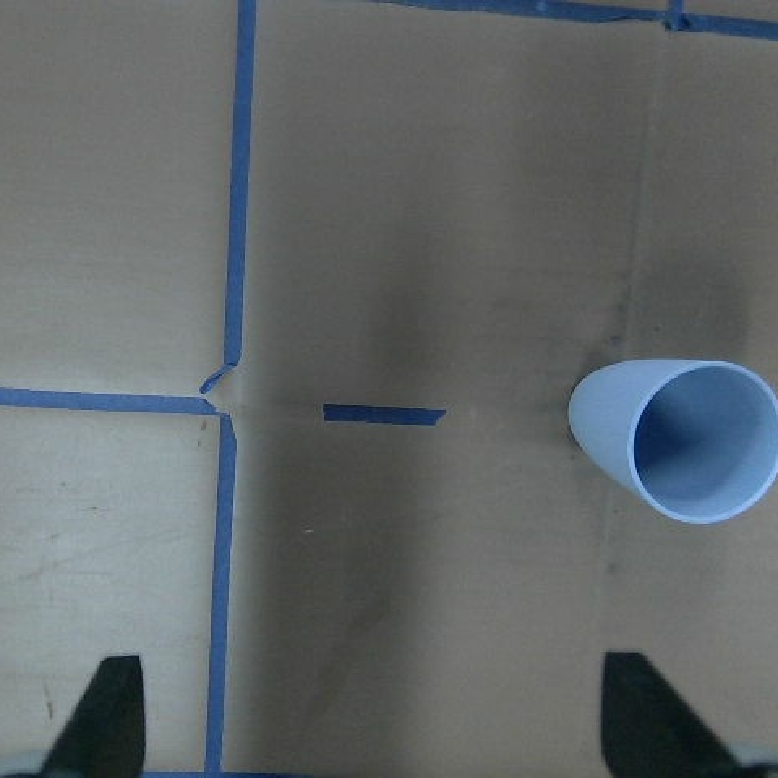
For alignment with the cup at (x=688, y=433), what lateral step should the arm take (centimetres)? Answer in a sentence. The side offset from the fingertips to the cup at (x=688, y=433) works out to 19.9 cm to the right.
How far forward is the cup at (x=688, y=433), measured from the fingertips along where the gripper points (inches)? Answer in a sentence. The approach depth from the fingertips to the cup at (x=688, y=433) is about 10.6 in.
